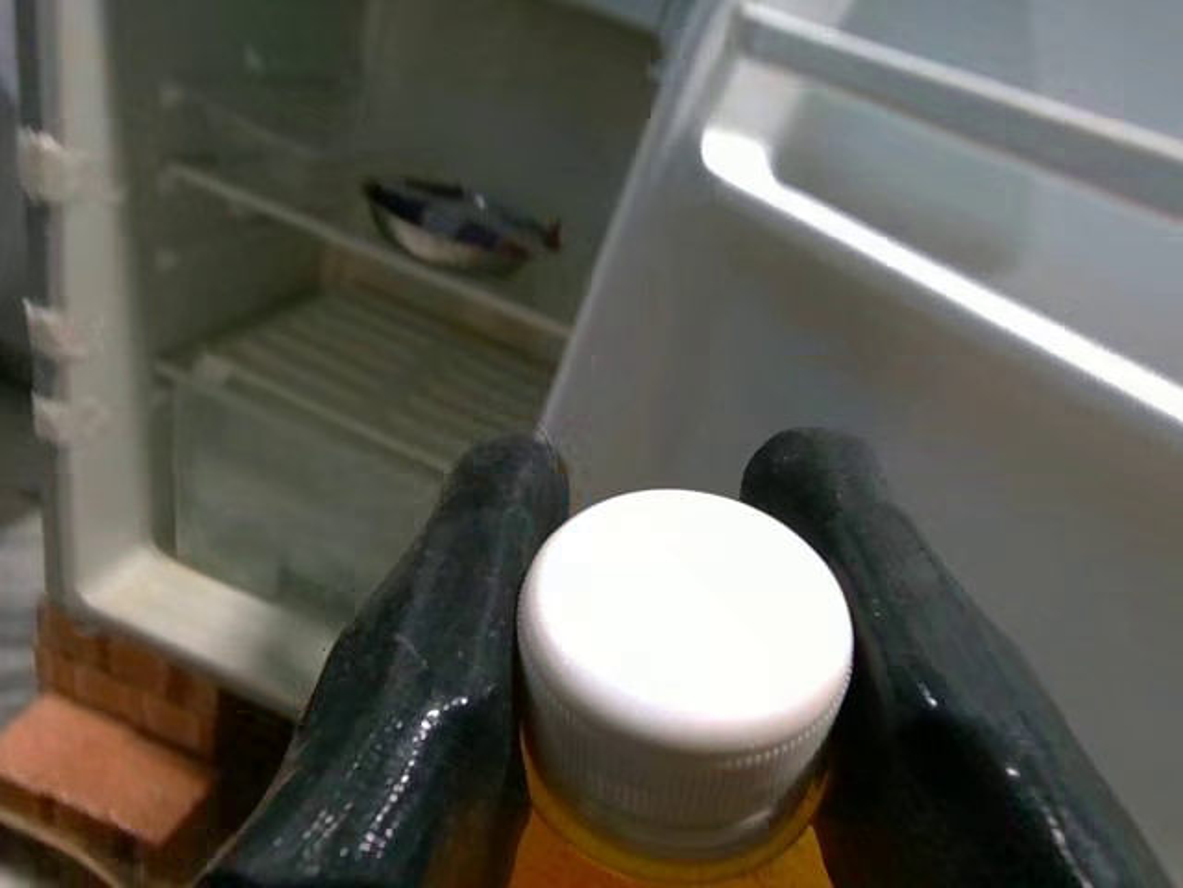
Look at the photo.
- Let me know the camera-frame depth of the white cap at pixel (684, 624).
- Approx. 0.062 meters.
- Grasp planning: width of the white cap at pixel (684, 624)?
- Approx. 0.027 meters.
